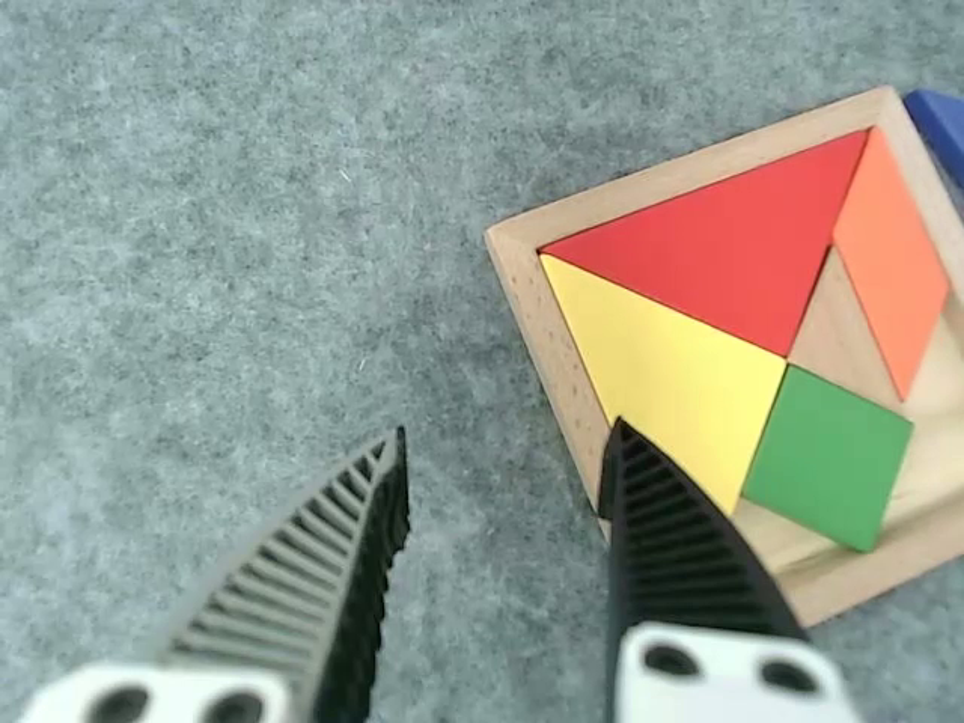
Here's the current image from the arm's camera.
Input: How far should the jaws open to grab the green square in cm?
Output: 3.2 centimetres
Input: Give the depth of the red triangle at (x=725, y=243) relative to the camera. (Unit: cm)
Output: 16.6 centimetres
